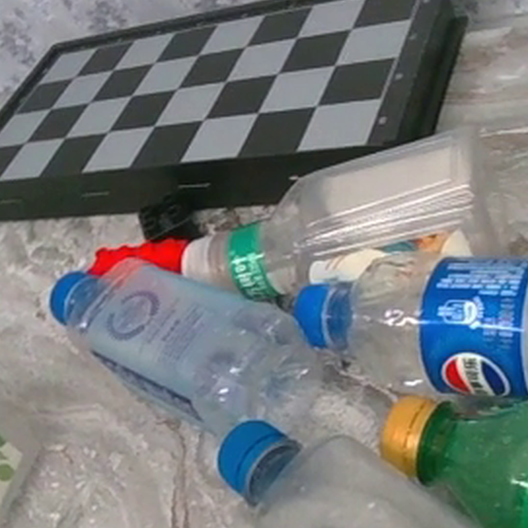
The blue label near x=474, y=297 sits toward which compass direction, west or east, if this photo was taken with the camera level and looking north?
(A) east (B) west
A
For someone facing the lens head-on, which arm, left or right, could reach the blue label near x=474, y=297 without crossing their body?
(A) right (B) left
B
